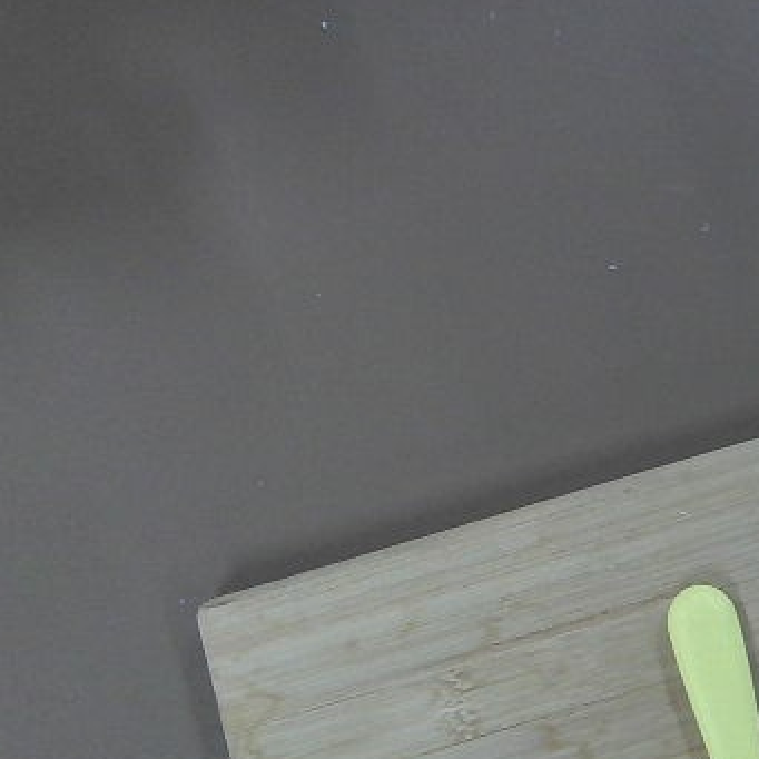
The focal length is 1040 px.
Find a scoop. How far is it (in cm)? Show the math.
Pixel: (704, 631)
Edges: (701, 733), (757, 719)
Size in the image = sqrt((757 - 701)^2 + (733 - 719)^2) = 58 px
True size: about 1.8 cm
Depth = focal length * true size / size in the image = 1040 * 1.8 / 58 = 32.3 cm
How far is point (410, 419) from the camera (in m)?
0.349
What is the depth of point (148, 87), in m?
0.365
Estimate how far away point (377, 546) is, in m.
0.343
